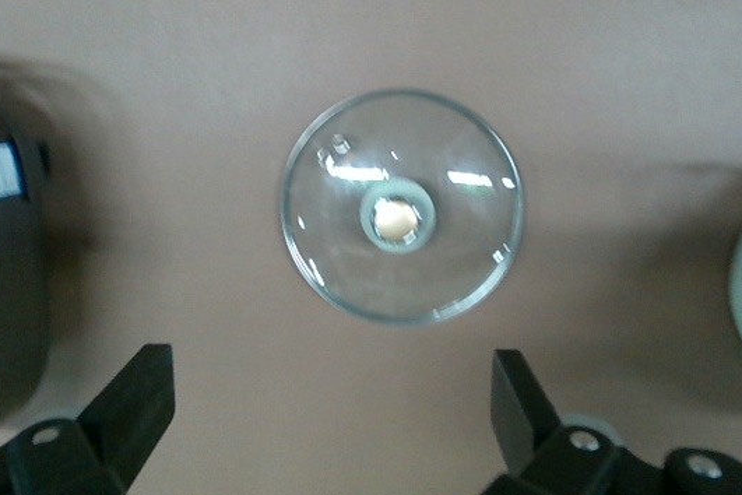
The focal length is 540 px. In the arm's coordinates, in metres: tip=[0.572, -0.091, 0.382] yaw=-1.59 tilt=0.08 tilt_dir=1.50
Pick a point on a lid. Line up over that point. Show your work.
Lid: pixel (401, 188)
Spot straight below the gripper: (386, 212)
Offset right in the image ≈ 0.014 m
Offset up in the image ≈ 0.019 m
Image right, in the arm's axes = (cos(yaw), sin(yaw)) = (cos(-1.59), sin(-1.59)) = (-0.019, -1.000)
Image up, in the arm's axes = (-sin(yaw), cos(yaw)) = (1.000, -0.019)
Move = offset right · image right + offset up · image up = 0.014 · (-0.019, -1.000) + 0.019 · (1.000, -0.019) = (0.019, -0.014) m
Target = tip + move = (0.572, -0.091) + (0.019, -0.014) = (0.591, -0.105) m
Length of the move = √(0.019² + (-0.014)²) = 0.024 m
Already lined up (within 0.02 m)? 0.024 ≥ 0.02, so no
